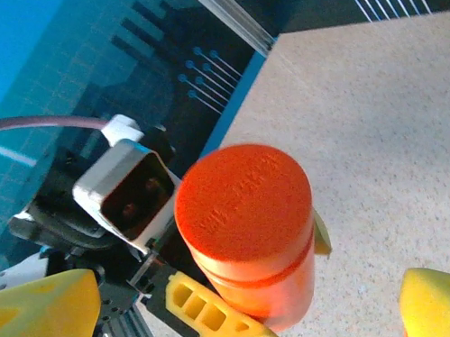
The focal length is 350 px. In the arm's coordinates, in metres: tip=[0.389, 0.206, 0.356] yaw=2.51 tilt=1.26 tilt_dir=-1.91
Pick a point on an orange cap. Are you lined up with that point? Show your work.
Orange cap: at (244, 197)
Spot straight below the gripper: below the image
Offset right in the image ≈ -0.010 m
Offset up in the image ≈ 0.036 m
Image right, in the arm's axes = (cos(yaw), sin(yaw)) = (cos(2.51), sin(2.51)) = (-0.807, 0.590)
Image up, in the arm's axes = (-sin(yaw), cos(yaw)) = (-0.590, -0.807)
Move = offset right · image right + offset up · image up = -0.010 · (-0.807, 0.590) + 0.036 · (-0.590, -0.807) = (-0.013, -0.035) m
Target = tip + move = (0.389, 0.206) + (-0.013, -0.035) = (0.376, 0.171) m
Length of the move = √((-0.013)² + (-0.035)²) = 0.037 m
Lined up (within 0.02 m)? 0.037 ≥ 0.02, so no
